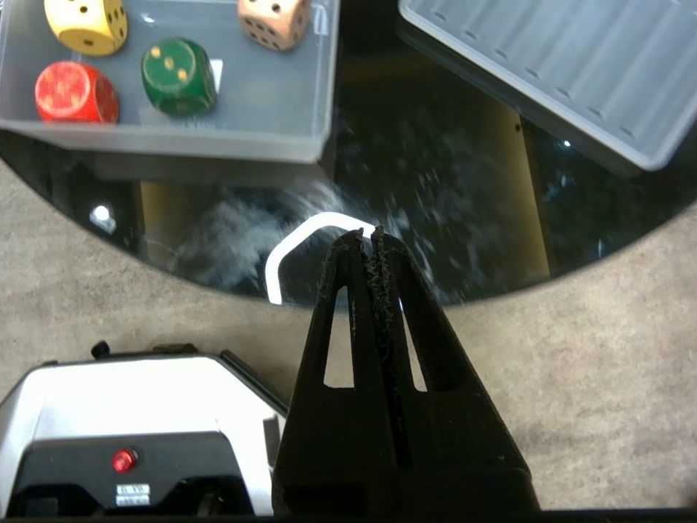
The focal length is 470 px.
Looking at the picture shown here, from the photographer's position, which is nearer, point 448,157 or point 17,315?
point 448,157

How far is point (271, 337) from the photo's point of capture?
833 millimetres

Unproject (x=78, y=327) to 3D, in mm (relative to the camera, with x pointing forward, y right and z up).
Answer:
(843, -508, -124)

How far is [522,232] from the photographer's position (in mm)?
421

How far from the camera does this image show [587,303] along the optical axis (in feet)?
2.702

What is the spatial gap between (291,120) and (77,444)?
46.3 centimetres

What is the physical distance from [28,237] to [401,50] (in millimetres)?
780

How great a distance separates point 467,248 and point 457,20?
0.208 meters

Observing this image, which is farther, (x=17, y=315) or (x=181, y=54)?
(x=17, y=315)

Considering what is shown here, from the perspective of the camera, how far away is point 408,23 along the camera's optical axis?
0.426m

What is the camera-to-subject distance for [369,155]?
0.419 m

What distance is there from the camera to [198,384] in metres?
0.561

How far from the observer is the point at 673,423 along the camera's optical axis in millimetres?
822

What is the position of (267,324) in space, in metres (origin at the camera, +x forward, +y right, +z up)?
(0.823, -0.146, -0.111)

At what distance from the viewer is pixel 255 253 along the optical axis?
16.25 inches

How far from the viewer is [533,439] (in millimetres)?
822

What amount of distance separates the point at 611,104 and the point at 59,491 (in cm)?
73.3

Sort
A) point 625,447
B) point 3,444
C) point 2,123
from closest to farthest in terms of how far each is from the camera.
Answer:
1. point 2,123
2. point 3,444
3. point 625,447

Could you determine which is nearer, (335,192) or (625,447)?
(335,192)

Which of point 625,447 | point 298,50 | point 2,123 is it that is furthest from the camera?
point 625,447

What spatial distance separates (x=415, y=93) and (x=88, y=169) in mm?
305

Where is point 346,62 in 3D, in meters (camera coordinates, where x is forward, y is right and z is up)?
(0.422, -0.003, 0.180)

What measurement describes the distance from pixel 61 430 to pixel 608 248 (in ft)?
2.098
